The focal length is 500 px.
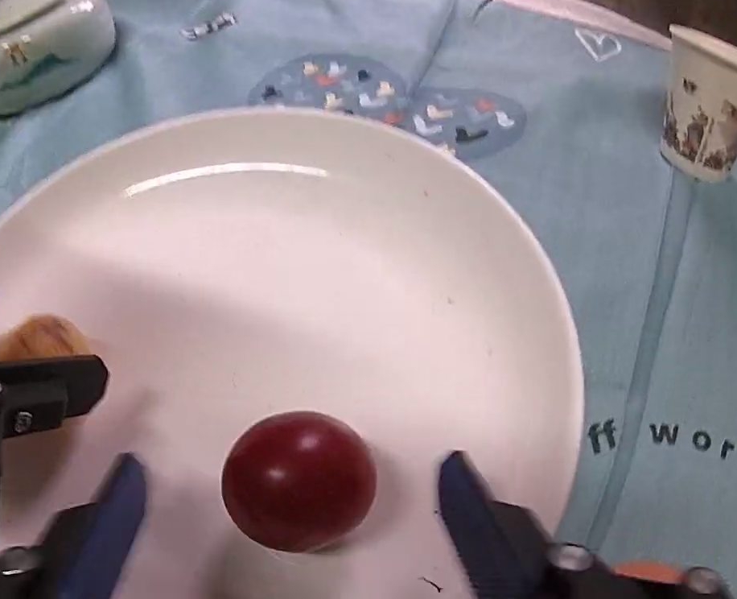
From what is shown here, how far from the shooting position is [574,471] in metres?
0.12

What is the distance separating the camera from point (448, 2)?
365 mm

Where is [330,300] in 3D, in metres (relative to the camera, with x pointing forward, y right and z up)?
(0.192, -0.015, 0.000)

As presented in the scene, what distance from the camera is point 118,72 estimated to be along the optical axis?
31.9 cm

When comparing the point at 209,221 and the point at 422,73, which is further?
the point at 422,73

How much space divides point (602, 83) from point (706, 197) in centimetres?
11.7

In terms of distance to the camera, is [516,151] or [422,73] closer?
[516,151]

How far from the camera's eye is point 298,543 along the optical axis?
0.12 meters

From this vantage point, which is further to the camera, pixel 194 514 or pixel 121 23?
pixel 121 23

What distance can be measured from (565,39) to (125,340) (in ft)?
1.26

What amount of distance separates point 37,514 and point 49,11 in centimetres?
34.6

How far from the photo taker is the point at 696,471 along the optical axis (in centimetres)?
15.3

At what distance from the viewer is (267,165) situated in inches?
8.74

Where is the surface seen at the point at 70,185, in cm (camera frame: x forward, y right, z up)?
(20.6, -14.3, 5.9)

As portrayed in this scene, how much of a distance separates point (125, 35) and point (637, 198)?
406 millimetres

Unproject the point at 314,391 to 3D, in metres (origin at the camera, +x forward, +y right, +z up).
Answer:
(0.169, -0.018, -0.032)

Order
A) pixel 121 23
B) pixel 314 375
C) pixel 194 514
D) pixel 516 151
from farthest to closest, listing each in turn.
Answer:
pixel 121 23
pixel 516 151
pixel 314 375
pixel 194 514

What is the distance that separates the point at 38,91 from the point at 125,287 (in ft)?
0.76

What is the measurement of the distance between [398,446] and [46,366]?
0.362 feet

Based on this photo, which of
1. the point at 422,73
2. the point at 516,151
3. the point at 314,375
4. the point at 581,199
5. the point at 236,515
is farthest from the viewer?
the point at 422,73

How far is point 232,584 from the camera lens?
0.13 m

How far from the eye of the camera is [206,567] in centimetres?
13.1

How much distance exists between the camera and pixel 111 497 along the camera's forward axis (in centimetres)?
8.3
